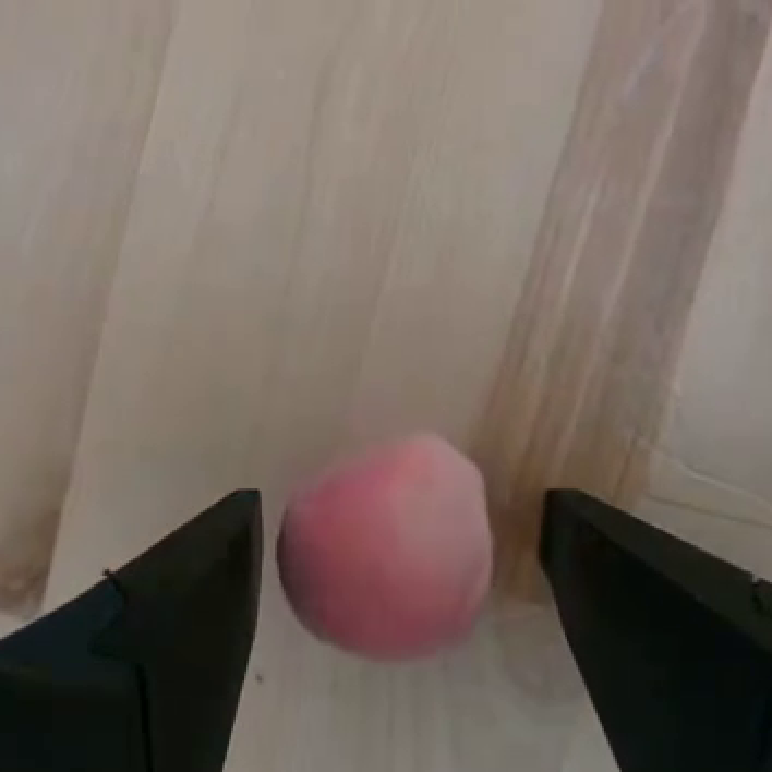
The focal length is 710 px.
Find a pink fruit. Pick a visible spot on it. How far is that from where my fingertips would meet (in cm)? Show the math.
Where the fingertips would meet: pixel (402, 516), depth: about 10.9 cm
Pink fruit: pixel (387, 533), depth: about 10.1 cm
Forward = object depth - fingertip depth = 10.1 - 10.9 = -0.8 cm
Right of the fingertips: about -0.3 cm
Down from the fingertips: about 0.1 cm
Straight-line distance = sqrt(forward^2 + right^2 + down^2) = sqrt((-0.8)^2 + (-0.3)^2 + 0.1^2) = 0.9 cm
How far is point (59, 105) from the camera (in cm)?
12.9
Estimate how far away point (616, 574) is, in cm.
8.3
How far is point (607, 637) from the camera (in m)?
0.085
